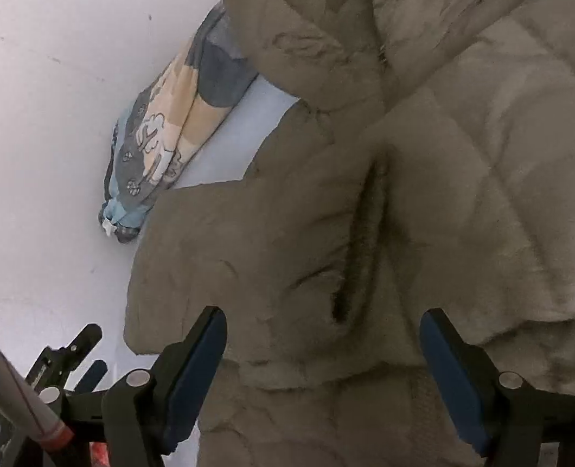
Query: Tell me how far it is between point (547, 218) and the olive padded coat at pixel (518, 153). Report lengths in centimeters.
Result: approximately 3.5 centimeters
Query: In three-dimensional space, how far apart are point (295, 121) and point (148, 114), in centimeters?
Result: approximately 55.7 centimeters
Query: What depth would a depth sensor at the camera report for the olive padded coat at pixel (518, 153), in centimeters?
Result: approximately 12.0 centimeters
